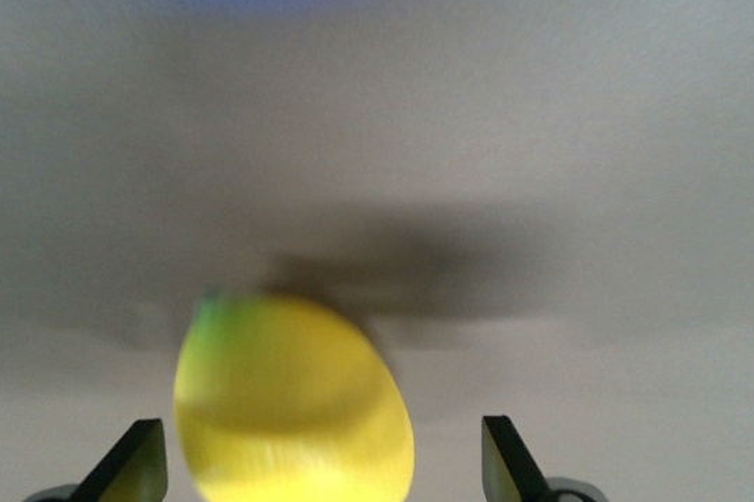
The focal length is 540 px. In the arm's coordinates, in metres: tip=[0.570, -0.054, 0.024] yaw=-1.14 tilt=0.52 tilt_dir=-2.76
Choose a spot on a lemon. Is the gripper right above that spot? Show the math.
Lemon: pixel (292, 422)
Where the gripper would land: (325, 424)
Error right in the picture: about -0.007 m
Error up in the picture: about 0.022 m
Picture right, in the arm's axes = (cos(yaw), sin(yaw)) = (cos(-1.14), sin(-1.14)) = (0.418, -0.909)
Picture up, in the arm's axes = (-sin(yaw), cos(yaw)) = (0.909, 0.418)
Move = error right * picture right + error up * picture up = -0.007 * (0.418, -0.909) + 0.022 * (0.909, 0.418) = (0.017, 0.016) m
Target = tip + move = (0.570, -0.054) + (0.017, 0.016) = (0.587, -0.038) m
Length of the move = sqrt(0.017^2 + 0.016^2) = 0.023 m
Lined up (within 0.02 m)? 0.023 >= 0.02, so no
